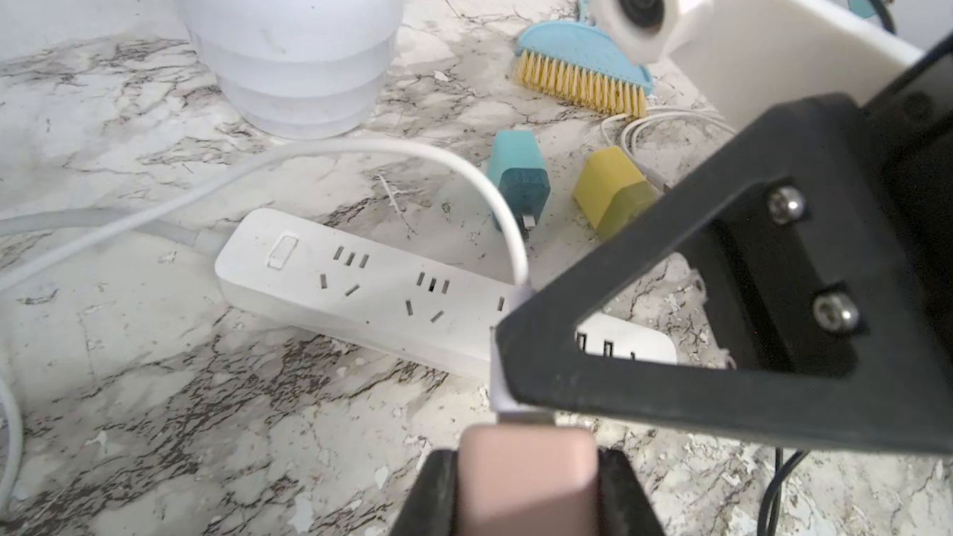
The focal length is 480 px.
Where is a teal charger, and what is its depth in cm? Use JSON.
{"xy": [516, 170], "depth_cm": 27.0}
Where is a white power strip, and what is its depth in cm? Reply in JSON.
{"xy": [337, 285], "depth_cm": 22.0}
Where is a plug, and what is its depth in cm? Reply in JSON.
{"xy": [605, 208], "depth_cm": 29.1}
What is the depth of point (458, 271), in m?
0.240
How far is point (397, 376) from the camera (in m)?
0.228
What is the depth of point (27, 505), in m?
0.171
